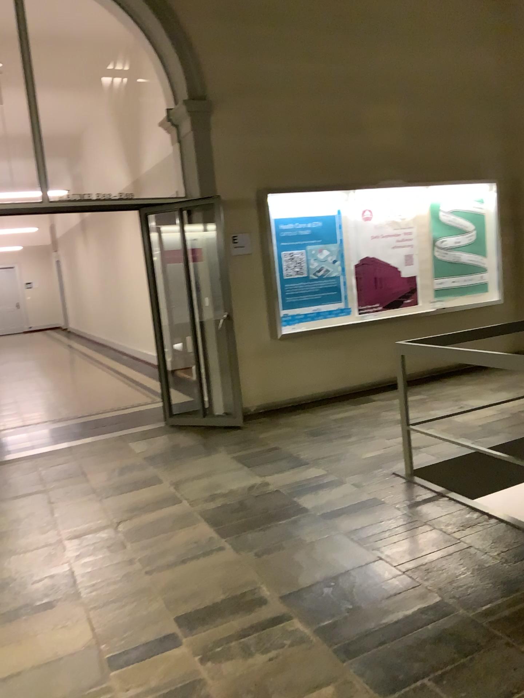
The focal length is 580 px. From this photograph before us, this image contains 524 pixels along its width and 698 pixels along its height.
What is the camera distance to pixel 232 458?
450 centimetres

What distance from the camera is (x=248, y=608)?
8.25 ft

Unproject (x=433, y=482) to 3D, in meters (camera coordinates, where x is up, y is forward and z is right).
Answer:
(-0.90, 3.68, 1.10)

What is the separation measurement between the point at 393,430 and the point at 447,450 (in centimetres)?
61

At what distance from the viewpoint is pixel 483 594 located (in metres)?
2.45

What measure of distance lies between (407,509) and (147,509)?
62.3 inches

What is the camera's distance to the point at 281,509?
137 inches

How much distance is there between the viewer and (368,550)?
114 inches

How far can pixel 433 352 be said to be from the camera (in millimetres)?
3639

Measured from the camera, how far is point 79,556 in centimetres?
311

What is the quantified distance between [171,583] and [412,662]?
3.87 feet

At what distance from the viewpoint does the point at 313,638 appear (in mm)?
2271

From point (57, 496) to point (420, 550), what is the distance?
97.1 inches

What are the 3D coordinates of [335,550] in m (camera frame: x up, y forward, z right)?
(-1.06, 2.93, 0.38)

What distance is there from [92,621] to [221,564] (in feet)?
2.18

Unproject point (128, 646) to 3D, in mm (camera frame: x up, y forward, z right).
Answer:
(-1224, 2330, -532)

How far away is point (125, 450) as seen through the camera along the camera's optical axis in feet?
16.0
